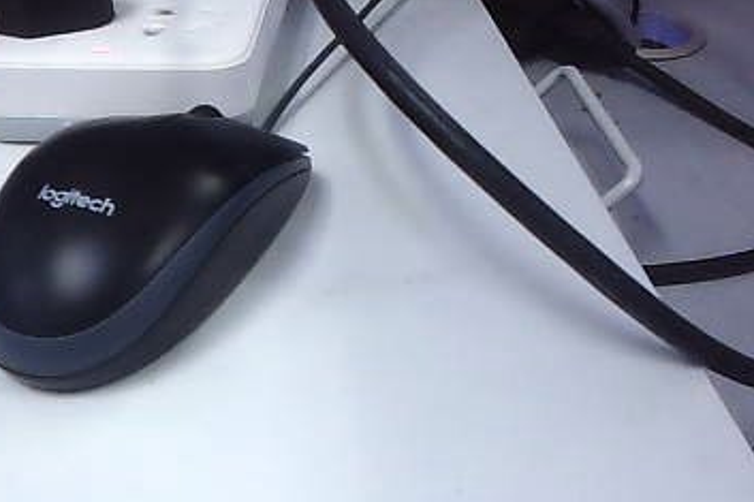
Judging by the image, how wide do you think the mouse at [129, 221] is? I need it in millimeters. Tell me briefly.
Answer: About 59 millimeters across.
depth check: the mouse at [129, 221] vs the charger block at [186, 43], which is farther
Tell me briefly.
Answer: The charger block, it's more distant.
